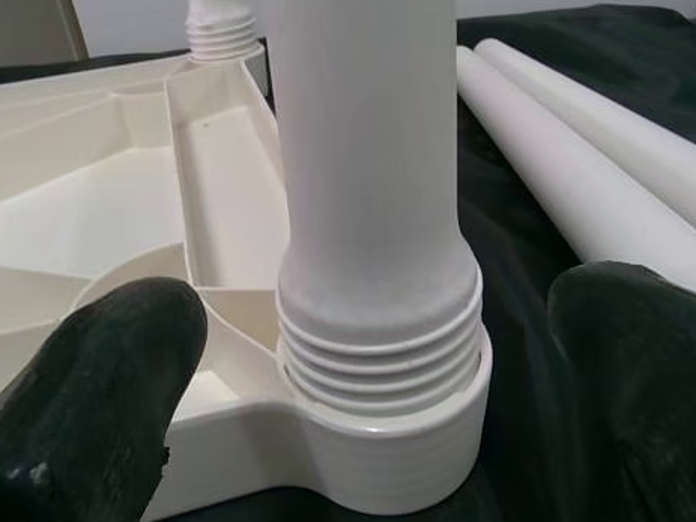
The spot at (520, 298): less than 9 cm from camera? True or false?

false

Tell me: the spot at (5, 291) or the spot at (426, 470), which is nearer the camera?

the spot at (426, 470)

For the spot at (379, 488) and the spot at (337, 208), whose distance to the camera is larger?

the spot at (379, 488)

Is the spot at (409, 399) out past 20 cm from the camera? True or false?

false

